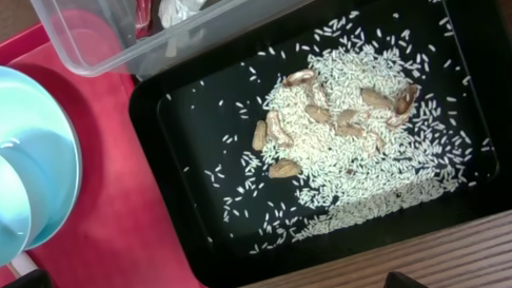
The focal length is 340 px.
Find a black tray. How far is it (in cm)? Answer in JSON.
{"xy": [181, 131], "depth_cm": 31.4}
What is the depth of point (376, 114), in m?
0.28
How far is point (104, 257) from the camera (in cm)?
34.7
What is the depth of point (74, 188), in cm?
33.0
